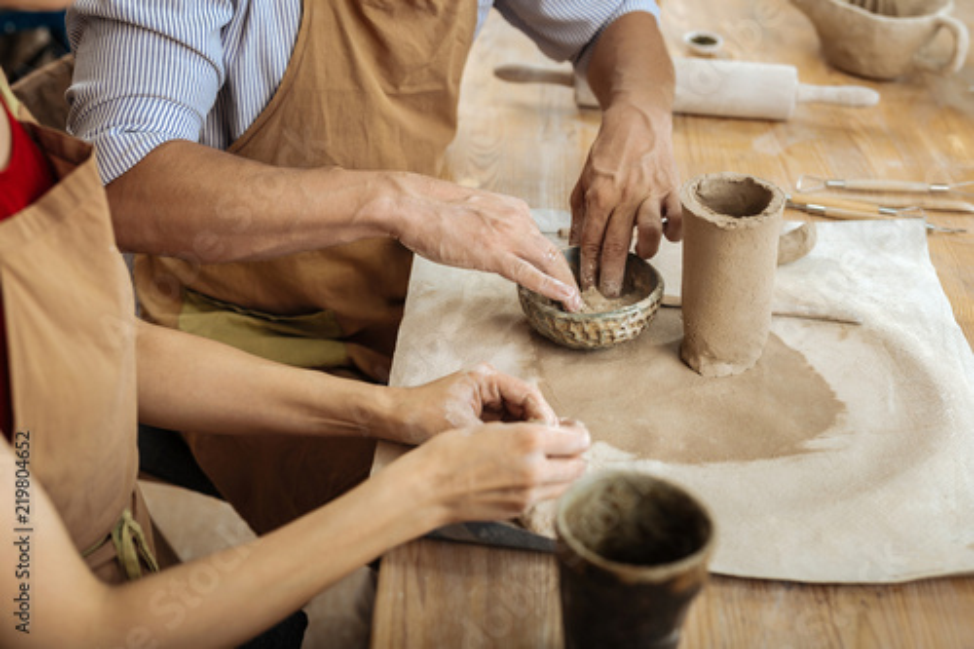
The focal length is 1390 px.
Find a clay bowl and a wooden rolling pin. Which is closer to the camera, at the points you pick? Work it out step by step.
Clay bowl: pixel (597, 322), depth ~ 110.3 cm
Wooden rolling pin: pixel (717, 86), depth ~ 151.0 cm
Comparison: 110.3 < 151.0
Closer: clay bowl
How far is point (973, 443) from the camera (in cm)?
104.8
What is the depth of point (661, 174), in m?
1.27
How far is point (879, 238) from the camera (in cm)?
126.9
